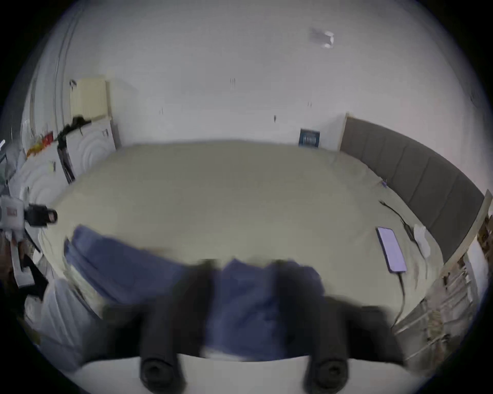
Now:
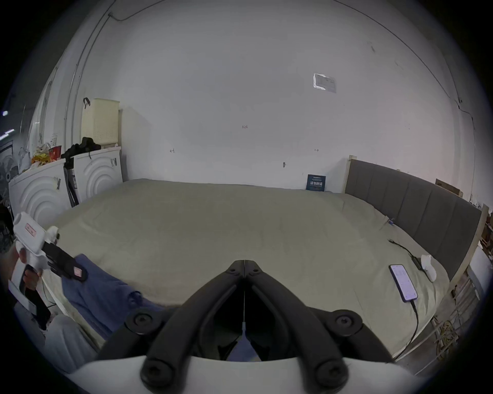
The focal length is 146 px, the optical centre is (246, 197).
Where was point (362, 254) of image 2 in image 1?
[346, 209]
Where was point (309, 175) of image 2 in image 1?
[302, 130]
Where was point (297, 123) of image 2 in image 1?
[289, 77]
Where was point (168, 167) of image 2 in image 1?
[158, 129]
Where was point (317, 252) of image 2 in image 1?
[294, 201]
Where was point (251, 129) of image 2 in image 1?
[239, 84]
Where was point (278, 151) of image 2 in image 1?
[268, 105]
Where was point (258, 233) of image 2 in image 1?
[235, 181]
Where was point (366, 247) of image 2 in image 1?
[352, 203]
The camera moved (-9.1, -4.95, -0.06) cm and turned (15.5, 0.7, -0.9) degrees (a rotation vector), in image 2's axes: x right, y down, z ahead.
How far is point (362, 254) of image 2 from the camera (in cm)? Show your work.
In image 1: (346, 209)
Lens distortion: too large to triangulate
Estimated depth ≈ 38.4 cm
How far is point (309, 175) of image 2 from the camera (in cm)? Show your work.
In image 1: (302, 130)
Lens distortion: too large to triangulate
Estimated depth ≈ 117.8 cm
